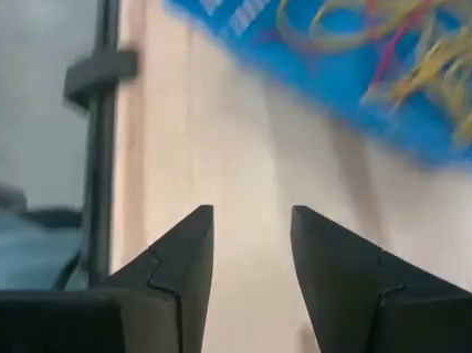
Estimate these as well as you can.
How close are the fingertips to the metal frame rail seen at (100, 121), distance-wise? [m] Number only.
0.161
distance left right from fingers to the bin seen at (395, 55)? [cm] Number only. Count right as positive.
+7.6
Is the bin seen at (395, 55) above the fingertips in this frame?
Yep.
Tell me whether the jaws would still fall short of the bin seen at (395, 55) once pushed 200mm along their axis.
Nope.
